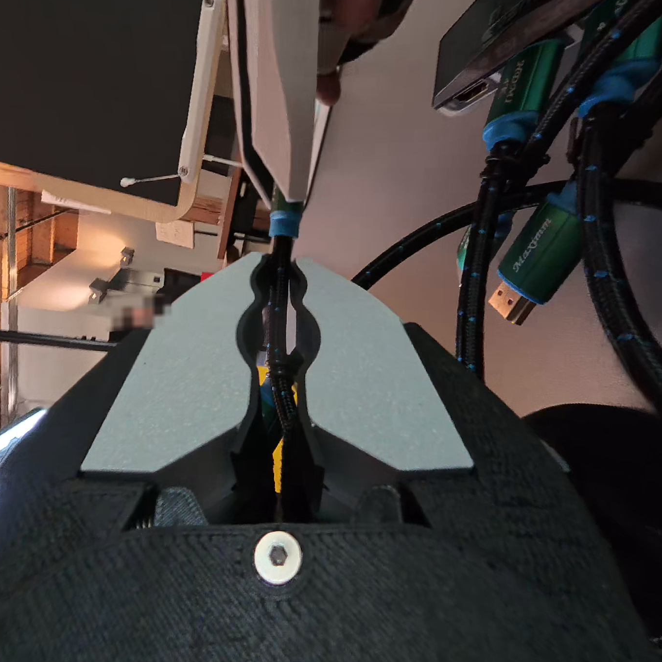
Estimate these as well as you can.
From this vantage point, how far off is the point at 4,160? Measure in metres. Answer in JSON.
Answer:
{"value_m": 0.46}
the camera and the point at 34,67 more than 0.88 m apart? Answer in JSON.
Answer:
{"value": false}
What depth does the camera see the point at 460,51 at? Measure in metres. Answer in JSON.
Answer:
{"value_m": 0.14}
